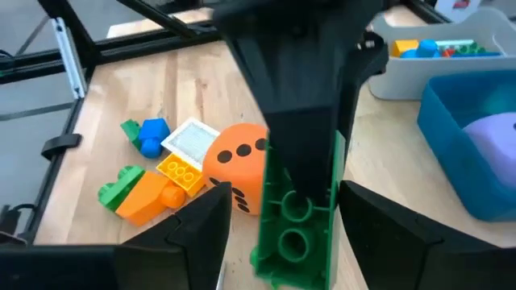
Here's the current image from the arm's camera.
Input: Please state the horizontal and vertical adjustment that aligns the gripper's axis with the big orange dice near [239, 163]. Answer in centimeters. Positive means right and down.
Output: -3.2, 5.7
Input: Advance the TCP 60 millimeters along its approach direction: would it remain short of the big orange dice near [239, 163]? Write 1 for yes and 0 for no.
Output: 1
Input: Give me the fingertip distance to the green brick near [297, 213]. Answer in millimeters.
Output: 11
